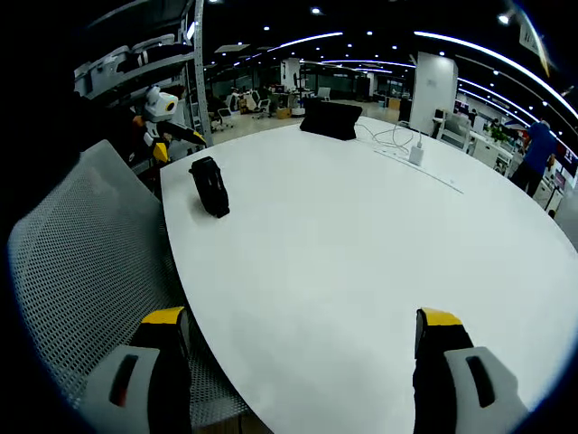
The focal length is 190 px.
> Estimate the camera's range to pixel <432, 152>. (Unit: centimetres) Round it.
58 centimetres
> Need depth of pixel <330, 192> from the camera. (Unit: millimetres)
355 millimetres
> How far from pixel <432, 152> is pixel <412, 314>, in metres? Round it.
0.69 metres
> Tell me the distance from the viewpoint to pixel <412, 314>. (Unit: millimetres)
169 millimetres
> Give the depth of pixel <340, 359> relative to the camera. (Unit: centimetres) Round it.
14 centimetres
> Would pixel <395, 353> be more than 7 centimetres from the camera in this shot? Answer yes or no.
yes
